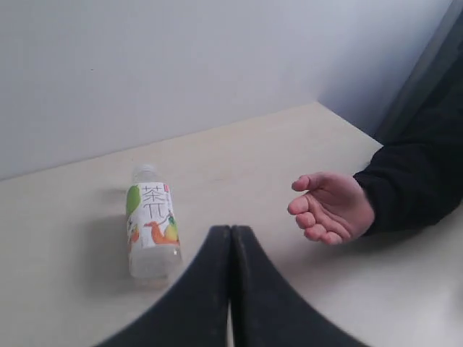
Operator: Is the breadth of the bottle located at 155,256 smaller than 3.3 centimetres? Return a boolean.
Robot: false
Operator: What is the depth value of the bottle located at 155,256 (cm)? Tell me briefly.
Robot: The camera sees the bottle located at 155,256 at a depth of 41.9 centimetres.
